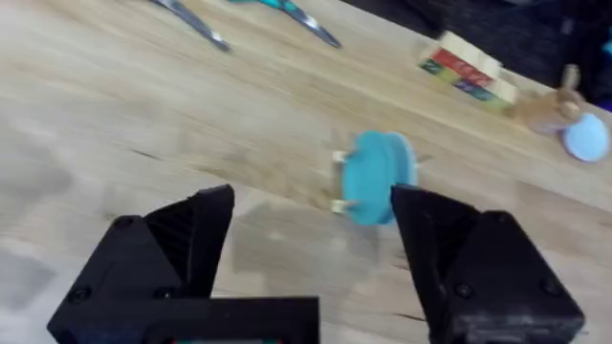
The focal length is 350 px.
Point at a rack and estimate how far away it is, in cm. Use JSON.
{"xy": [371, 180], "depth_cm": 41.0}
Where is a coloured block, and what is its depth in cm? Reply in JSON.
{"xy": [469, 66], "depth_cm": 49.6}
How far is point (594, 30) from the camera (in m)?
1.763
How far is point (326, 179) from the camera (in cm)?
48.0
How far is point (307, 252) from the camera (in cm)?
45.7
